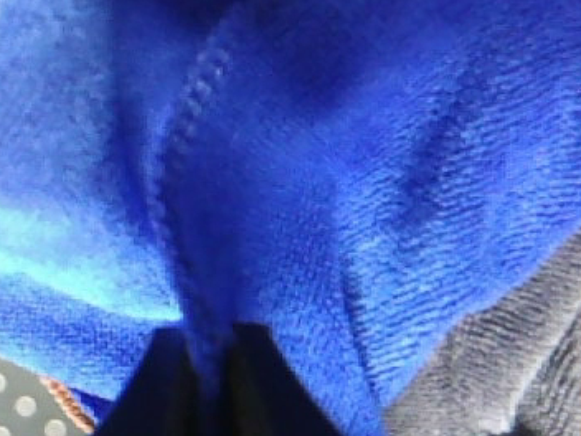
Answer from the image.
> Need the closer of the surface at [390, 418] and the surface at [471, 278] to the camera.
the surface at [471, 278]
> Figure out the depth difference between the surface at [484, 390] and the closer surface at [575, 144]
2.9 cm
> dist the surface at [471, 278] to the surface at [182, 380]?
5.8 cm
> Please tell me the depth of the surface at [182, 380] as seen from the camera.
9.9 cm
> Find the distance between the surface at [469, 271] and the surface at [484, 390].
3.5 cm
